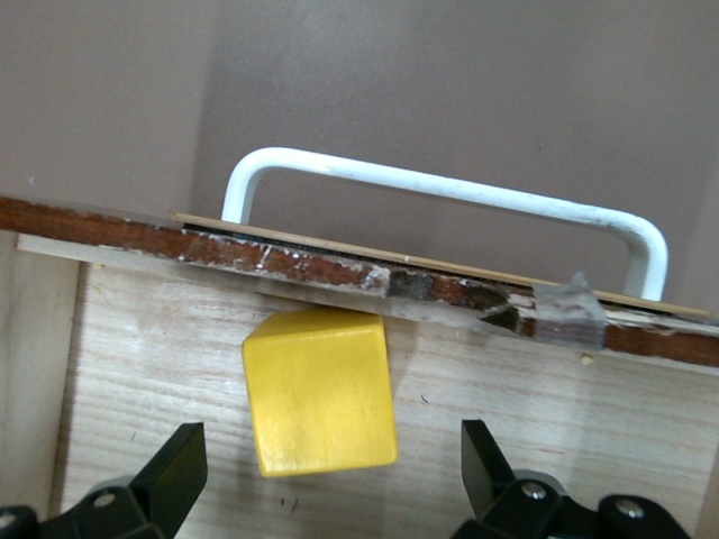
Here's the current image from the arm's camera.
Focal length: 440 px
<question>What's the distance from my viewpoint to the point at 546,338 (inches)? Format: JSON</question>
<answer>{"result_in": 5.0}</answer>
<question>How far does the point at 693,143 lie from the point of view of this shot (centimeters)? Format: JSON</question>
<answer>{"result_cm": 29.7}</answer>
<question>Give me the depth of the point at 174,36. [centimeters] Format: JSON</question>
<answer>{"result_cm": 28.6}</answer>
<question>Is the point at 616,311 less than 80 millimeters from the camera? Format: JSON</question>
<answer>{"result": false}</answer>
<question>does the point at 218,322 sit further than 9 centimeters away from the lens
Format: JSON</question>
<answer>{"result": true}</answer>
